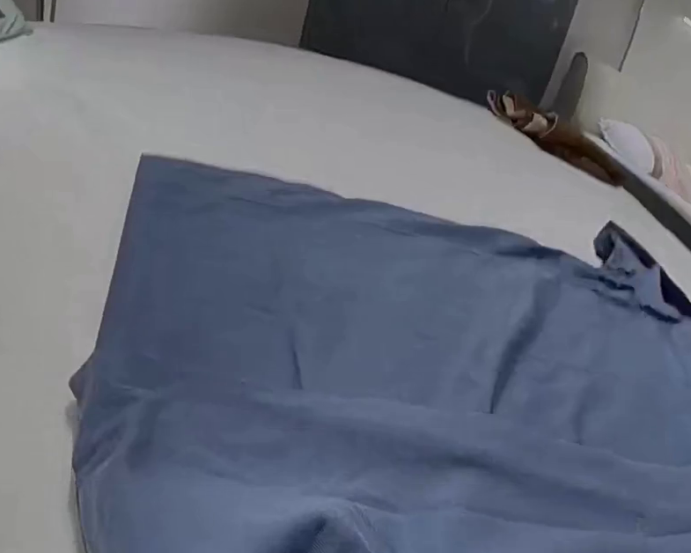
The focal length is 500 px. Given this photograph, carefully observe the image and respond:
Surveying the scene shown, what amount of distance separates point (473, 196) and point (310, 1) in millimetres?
2470

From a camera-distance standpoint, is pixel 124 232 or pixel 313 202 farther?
pixel 313 202

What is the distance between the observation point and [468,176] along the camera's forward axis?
604mm

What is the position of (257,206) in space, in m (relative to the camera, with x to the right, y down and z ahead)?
(-0.057, -0.048, 0.337)

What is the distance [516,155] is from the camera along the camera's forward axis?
87.6cm

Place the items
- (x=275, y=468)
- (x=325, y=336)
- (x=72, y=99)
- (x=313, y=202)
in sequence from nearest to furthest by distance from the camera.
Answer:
1. (x=275, y=468)
2. (x=325, y=336)
3. (x=313, y=202)
4. (x=72, y=99)

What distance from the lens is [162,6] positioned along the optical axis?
2373 millimetres

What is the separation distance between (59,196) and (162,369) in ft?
0.58

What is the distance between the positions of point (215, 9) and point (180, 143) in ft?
8.13

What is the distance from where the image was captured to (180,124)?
464 millimetres

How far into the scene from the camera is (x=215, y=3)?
96.11 inches

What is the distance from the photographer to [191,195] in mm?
327

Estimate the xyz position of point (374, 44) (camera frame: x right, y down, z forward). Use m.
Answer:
(0.234, -1.310, 2.742)

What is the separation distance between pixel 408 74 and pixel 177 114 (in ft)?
8.65

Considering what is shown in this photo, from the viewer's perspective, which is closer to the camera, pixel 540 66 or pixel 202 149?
pixel 202 149

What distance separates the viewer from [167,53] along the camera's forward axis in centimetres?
81.5

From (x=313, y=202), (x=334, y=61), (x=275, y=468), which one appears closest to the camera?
(x=275, y=468)

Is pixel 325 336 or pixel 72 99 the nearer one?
pixel 325 336

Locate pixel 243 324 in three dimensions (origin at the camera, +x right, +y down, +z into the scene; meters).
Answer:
(-0.047, 0.022, 0.231)

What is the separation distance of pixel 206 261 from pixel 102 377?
104mm

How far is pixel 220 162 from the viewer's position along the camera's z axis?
15.68 inches

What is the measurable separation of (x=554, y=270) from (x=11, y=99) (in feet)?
1.83

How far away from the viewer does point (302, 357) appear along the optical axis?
0.737 ft
